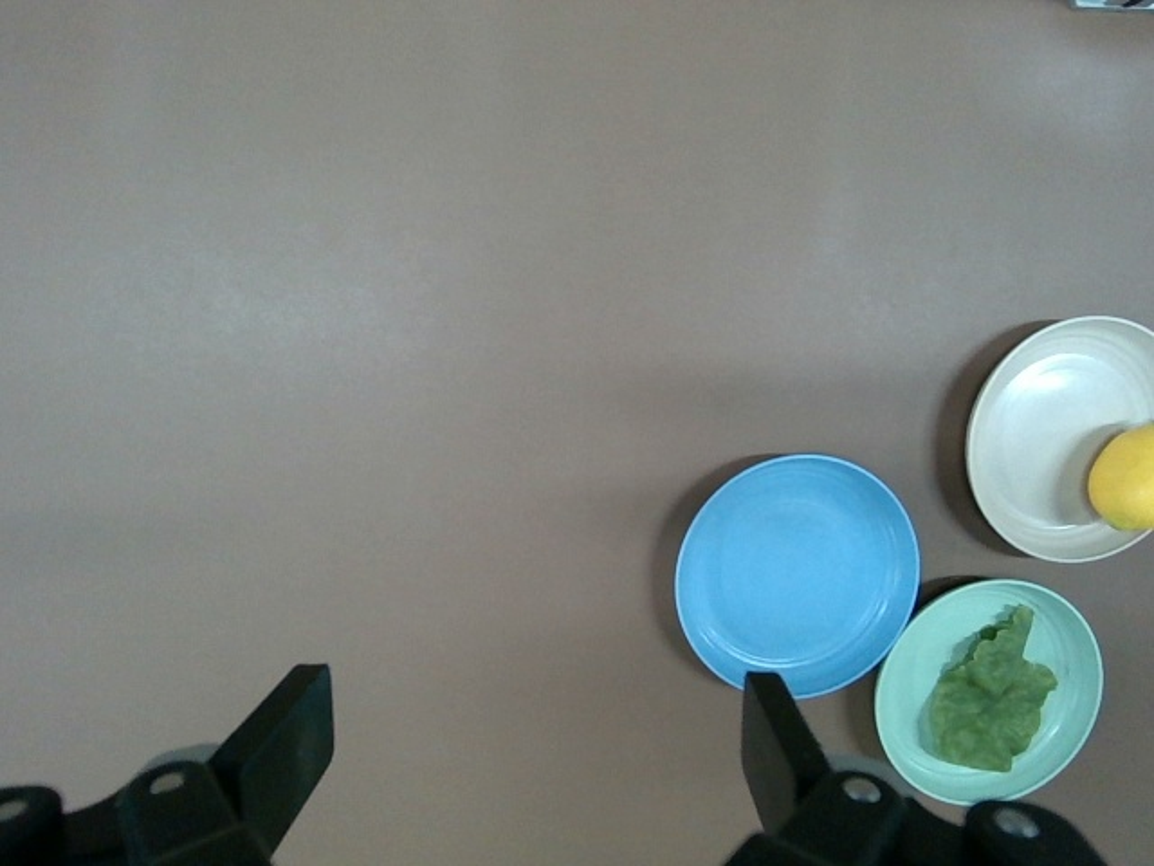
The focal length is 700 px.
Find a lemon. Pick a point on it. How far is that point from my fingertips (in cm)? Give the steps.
Where the fingertips would meet: pixel (538, 705), depth ≈ 16.4 cm
Lemon: pixel (1126, 477), depth ≈ 53.7 cm
Ahead = object depth - fingertip depth = 53.7 - 16.4 = 37.3 cm
Right of the fingertips ≈ 43.2 cm
Down from the fingertips ≈ -3.4 cm
Straight-line distance = sqrt(ahead^2 + right^2 + down^2) = sqrt(37.3^2 + 43.2^2 + (-3.4)^2) = 57.2 cm
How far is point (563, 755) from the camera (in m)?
0.571
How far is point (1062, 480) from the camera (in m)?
0.572
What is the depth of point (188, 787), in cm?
10.5
